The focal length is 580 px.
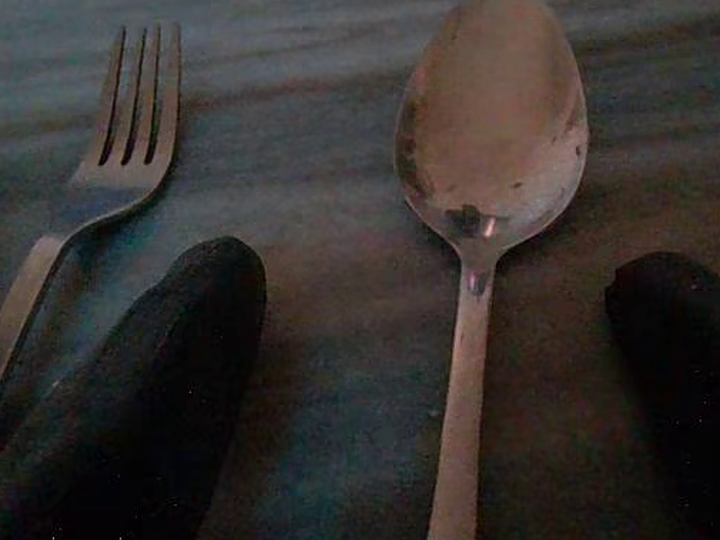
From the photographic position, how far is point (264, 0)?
18.0cm

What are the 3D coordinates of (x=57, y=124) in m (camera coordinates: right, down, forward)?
(-0.080, -0.039, 0.155)

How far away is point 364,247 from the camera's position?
115mm

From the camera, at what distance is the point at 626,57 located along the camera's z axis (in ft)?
0.454

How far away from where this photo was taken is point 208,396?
7.9cm

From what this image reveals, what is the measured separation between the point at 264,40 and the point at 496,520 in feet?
0.459

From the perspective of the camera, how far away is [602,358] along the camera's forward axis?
0.095 meters

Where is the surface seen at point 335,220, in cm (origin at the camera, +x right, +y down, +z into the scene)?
(-0.5, -1.1, 12.0)

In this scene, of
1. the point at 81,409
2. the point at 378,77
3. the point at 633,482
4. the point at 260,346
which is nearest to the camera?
the point at 81,409

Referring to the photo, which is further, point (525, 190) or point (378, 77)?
point (378, 77)

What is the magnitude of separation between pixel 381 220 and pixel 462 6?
0.052 meters

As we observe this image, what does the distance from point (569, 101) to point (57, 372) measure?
0.110 m

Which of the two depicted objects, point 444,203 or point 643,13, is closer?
point 444,203

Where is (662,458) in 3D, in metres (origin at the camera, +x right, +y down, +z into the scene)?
(0.045, 0.028, 0.085)

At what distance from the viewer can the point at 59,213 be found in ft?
0.418

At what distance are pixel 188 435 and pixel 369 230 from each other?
2.27 inches

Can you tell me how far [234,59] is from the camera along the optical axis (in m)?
0.162

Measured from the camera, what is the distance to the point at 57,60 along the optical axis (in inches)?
6.91

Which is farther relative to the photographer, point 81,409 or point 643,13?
point 643,13

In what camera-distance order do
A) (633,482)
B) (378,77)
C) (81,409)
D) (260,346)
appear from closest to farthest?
(81,409), (633,482), (260,346), (378,77)

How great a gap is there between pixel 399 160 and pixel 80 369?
0.070 m

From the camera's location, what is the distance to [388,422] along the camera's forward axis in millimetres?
93

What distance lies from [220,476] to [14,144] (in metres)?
0.112
